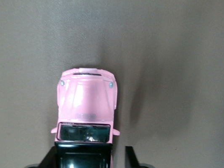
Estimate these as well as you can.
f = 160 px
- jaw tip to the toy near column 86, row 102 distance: 6 centimetres
